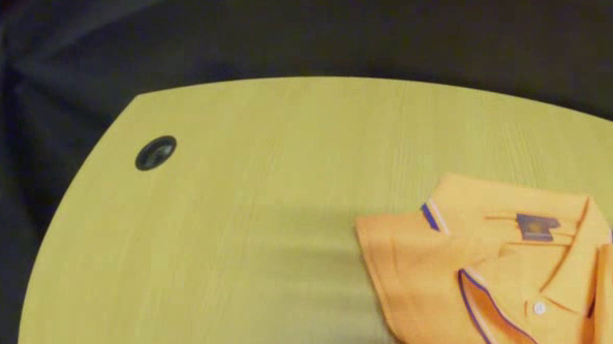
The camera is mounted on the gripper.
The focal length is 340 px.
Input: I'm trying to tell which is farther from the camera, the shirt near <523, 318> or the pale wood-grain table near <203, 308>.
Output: the pale wood-grain table
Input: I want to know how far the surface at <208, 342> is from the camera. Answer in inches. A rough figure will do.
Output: 9 in
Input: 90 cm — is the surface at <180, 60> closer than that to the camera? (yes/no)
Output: yes
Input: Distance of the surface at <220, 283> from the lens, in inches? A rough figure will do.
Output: 11 in
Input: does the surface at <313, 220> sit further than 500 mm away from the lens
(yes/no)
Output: no
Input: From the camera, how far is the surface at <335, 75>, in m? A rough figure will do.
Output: 0.46 m
